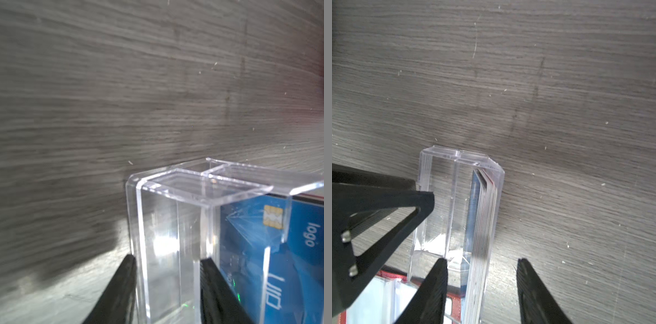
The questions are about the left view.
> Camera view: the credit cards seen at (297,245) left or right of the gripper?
right
